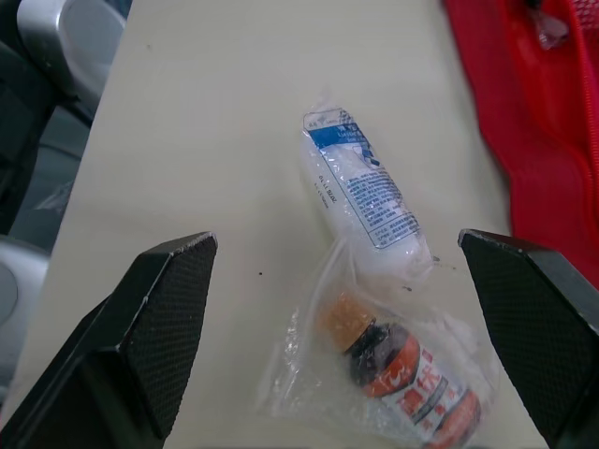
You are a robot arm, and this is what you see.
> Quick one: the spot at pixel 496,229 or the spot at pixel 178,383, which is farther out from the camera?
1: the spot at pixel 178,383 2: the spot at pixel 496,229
2
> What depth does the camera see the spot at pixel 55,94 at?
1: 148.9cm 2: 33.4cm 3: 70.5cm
2
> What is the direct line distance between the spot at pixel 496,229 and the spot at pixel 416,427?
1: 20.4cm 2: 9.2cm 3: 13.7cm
2
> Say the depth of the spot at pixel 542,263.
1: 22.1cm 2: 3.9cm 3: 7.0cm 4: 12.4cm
3
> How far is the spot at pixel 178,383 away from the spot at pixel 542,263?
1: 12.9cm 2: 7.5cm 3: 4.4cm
2
